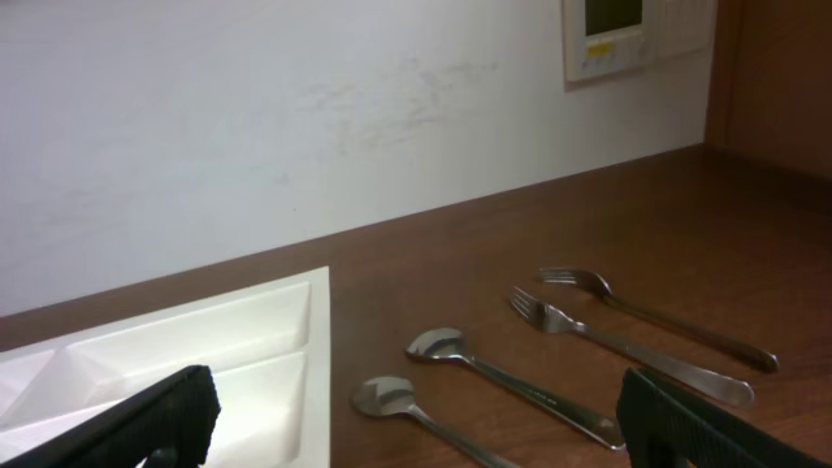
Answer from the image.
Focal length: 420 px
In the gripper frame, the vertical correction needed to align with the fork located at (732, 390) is 0.138 meters down.
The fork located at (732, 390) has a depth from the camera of 0.275 meters.
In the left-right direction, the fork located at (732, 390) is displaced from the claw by 0.210 meters right.
